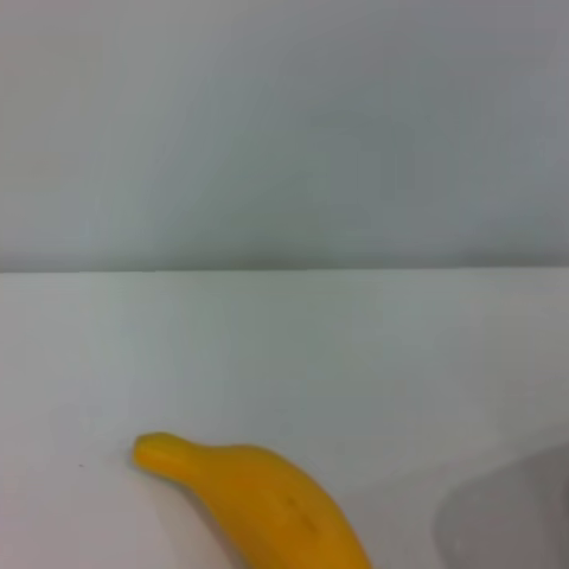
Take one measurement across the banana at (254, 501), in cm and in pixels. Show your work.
Actual size ≈ 3.3 cm
Edge pixels: (226, 533), (290, 463)
Apparent size = √((290 − 226)² + (533 − 463)²) = 95 px
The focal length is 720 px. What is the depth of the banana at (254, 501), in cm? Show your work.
Depth = focal length × actual size / apparent size = 720 × 3.3 / 95 = 25.0 cm
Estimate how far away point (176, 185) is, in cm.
38.7
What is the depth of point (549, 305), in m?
0.470
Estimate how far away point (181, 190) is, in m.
0.389
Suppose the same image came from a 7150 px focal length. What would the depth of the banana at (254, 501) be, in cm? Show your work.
Depth = focal length × actual size / apparent size = 7150 × 3.3 / 95 = 248.4 cm
